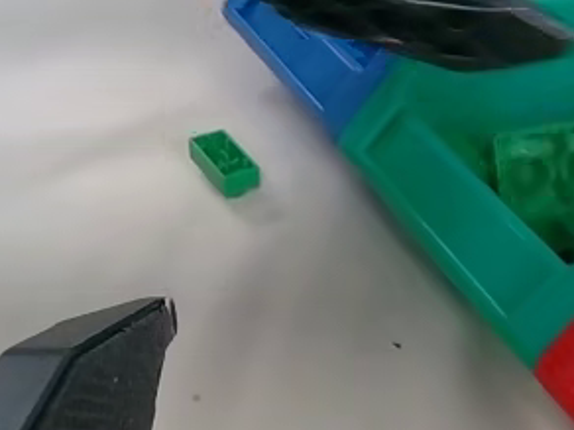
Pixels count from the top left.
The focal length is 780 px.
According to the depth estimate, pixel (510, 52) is 19.6 centimeters from the camera.
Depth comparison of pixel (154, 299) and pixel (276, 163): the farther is pixel (276, 163).
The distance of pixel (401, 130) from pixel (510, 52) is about 8.1 centimeters.
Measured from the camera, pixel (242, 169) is 31.9 centimeters away.
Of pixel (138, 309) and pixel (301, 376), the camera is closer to pixel (138, 309).
